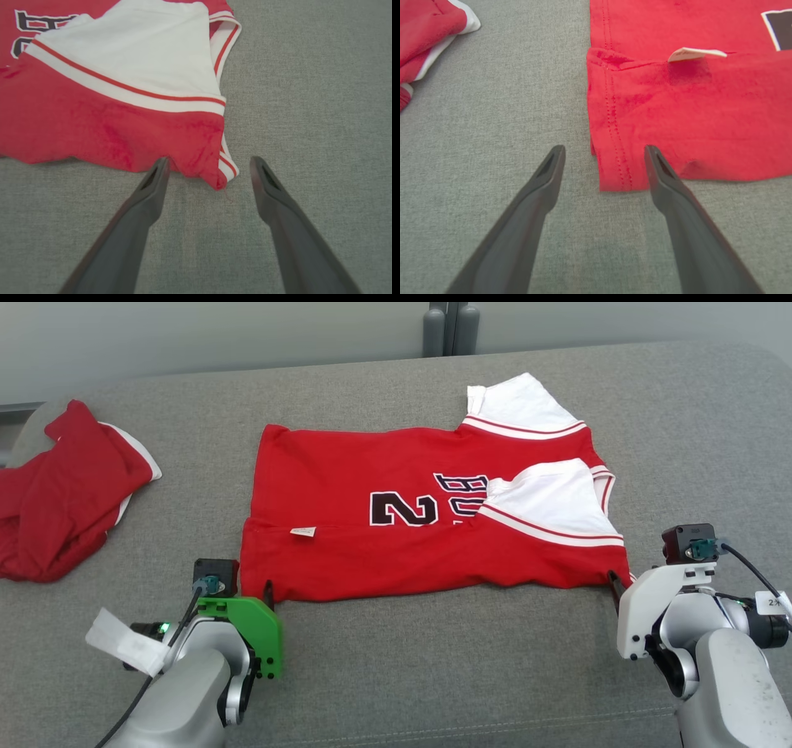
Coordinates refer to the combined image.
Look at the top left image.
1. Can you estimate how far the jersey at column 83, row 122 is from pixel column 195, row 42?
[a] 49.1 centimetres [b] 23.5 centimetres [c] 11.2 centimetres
[c] 11.2 centimetres
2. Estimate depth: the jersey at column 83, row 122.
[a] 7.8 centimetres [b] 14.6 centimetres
[b] 14.6 centimetres
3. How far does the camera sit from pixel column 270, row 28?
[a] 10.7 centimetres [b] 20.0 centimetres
[b] 20.0 centimetres
